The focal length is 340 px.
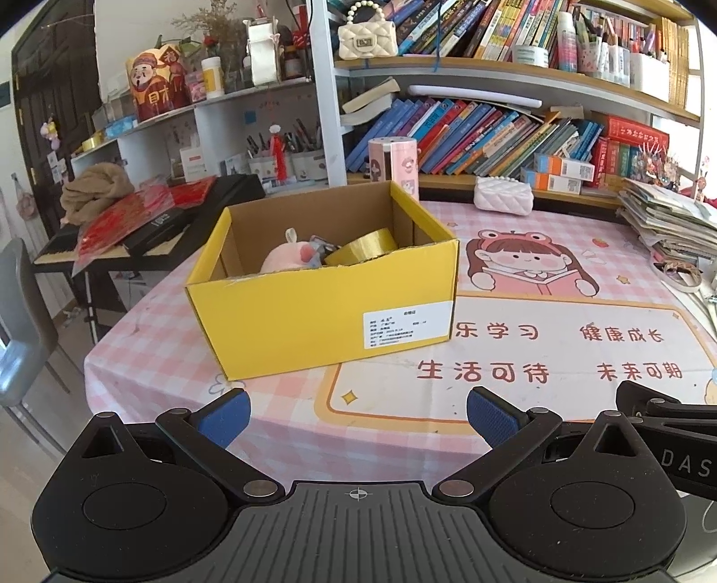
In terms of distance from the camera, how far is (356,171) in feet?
2.534

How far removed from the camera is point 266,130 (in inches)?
37.06

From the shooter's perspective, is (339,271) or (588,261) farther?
(588,261)

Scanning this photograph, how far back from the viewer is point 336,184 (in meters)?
0.726

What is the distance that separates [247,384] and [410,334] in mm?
167

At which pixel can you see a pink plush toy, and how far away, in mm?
(287, 258), 363 mm

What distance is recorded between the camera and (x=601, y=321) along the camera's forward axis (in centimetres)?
33.6

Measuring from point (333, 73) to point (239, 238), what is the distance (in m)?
0.435

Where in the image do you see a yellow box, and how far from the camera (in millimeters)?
(323, 309), 282 millimeters

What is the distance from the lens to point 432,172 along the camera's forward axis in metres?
0.734

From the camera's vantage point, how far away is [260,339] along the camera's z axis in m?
0.291

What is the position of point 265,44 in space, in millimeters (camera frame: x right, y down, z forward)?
(-198, -550, 512)

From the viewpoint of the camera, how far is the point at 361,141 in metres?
0.731

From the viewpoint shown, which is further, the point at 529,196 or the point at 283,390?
the point at 529,196

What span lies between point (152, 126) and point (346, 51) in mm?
839

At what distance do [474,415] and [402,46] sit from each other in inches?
29.03

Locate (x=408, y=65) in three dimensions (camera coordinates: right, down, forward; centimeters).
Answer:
(10.6, -53.2, 58.2)

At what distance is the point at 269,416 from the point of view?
0.279 meters

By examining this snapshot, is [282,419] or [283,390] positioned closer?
[282,419]
